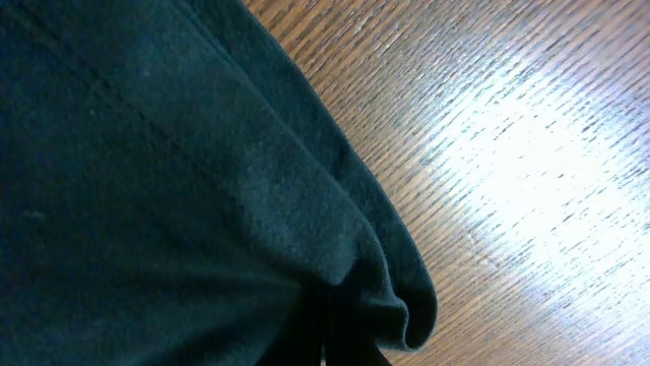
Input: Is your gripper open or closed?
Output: It looks closed, with the dark tips close together at the bottom edge, though they are hard to make out.
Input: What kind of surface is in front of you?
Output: A brown wood-grain surface
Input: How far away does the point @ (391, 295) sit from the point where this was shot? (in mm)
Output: ~102 millimetres
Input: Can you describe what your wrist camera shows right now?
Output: A dark blue-green piece of fabric with folded edges and a line of stitching fills the left side of the view. To the right is a brown wood-grain surface with a bright patch of reflected light. A dark shape at the bottom edge overlaps the fabric and is probably part of my gripper.
